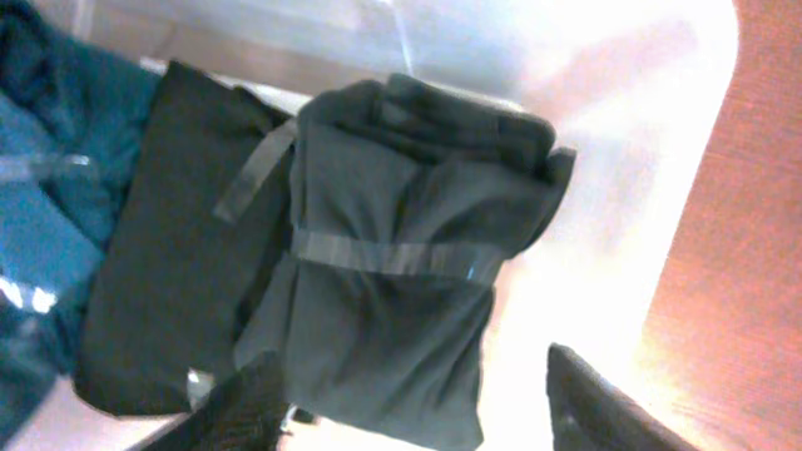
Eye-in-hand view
The approach depth from the fingertips to the black garment @ 182,279 is about 98 mm.
Taken left-right from the claw, the teal garment @ 77,93 is located 150 mm to the left.
The forward offset of the teal garment @ 77,93 from the gripper's fingertips along the tool axis is 123 mm.
Compared with the jaws, the black garment @ 182,279 is off to the left.
